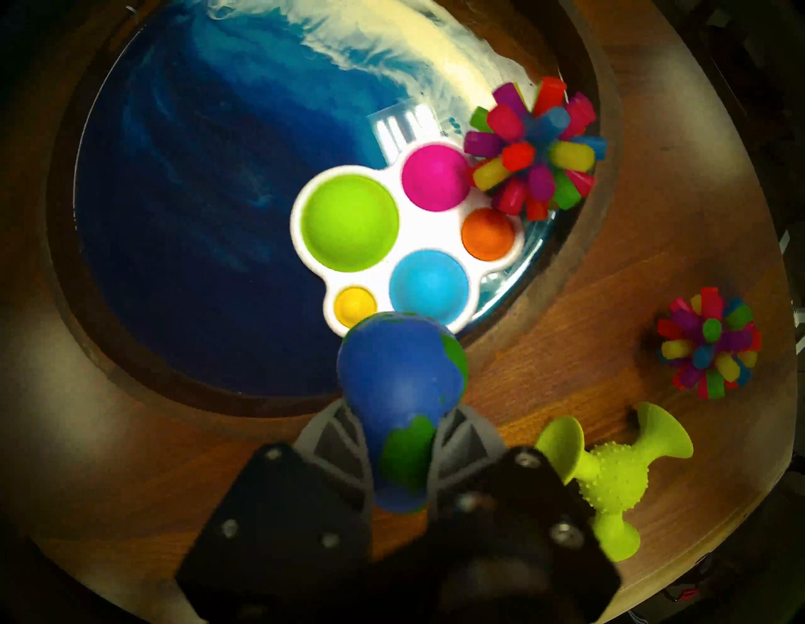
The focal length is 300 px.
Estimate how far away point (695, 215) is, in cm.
20.4
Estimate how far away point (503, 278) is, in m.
0.190
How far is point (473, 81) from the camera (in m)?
0.189
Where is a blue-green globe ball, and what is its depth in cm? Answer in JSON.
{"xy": [400, 383], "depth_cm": 9.7}
